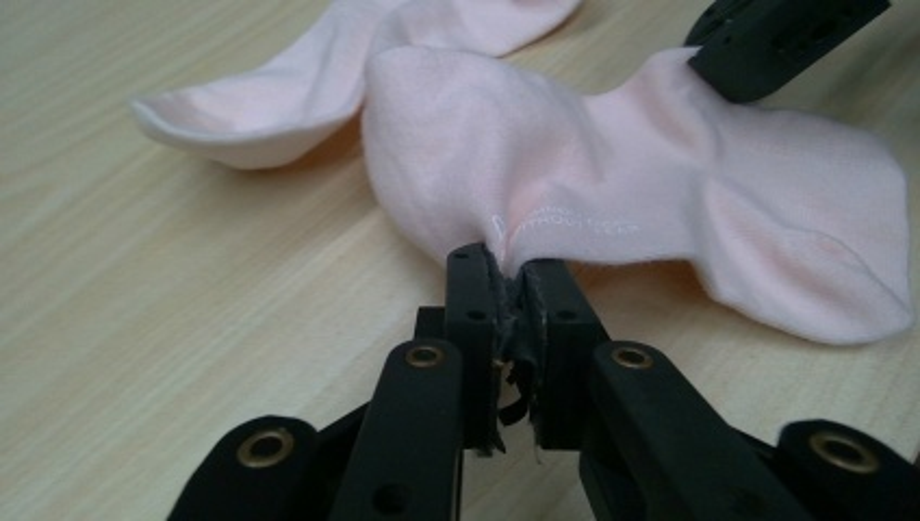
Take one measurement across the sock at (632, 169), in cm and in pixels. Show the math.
Real span ≈ 14.2 cm
Endpoints: (366, 112), (905, 228)
Span in the image = sqrt((905 - 366)^2 + (228 - 112)^2) = 551 px
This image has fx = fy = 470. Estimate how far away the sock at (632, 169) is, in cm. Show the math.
Depth = focal length * real span / span in the image = 470 * 14.2 / 551 = 12.1 cm
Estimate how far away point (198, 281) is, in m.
0.140
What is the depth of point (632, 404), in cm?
6.0
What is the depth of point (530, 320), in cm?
8.4
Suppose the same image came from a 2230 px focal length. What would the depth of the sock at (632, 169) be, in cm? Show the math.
Depth = focal length * real span / span in the image = 2230 * 14.2 / 551 = 57.5 cm
